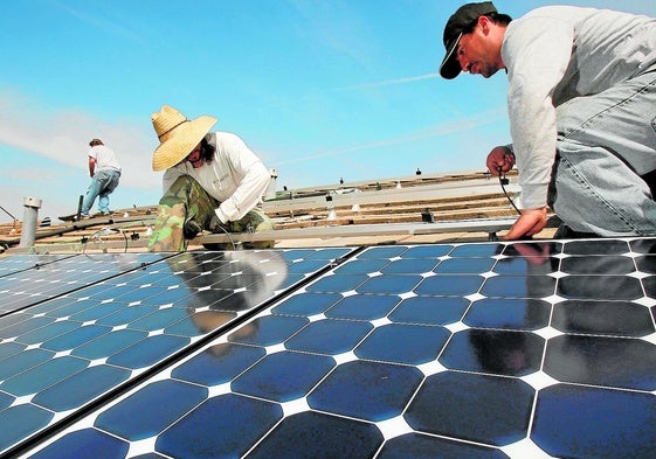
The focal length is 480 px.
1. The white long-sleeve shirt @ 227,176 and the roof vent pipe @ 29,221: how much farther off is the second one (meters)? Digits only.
1.01
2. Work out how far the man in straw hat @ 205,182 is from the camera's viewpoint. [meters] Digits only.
2.45
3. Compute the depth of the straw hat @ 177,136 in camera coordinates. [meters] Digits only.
2.23
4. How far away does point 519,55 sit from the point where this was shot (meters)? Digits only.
1.36
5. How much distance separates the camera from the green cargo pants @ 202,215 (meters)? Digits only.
2.51
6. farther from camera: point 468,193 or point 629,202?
point 468,193
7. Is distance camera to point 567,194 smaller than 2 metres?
Yes
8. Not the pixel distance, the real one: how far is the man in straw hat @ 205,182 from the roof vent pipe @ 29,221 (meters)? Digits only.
1.79
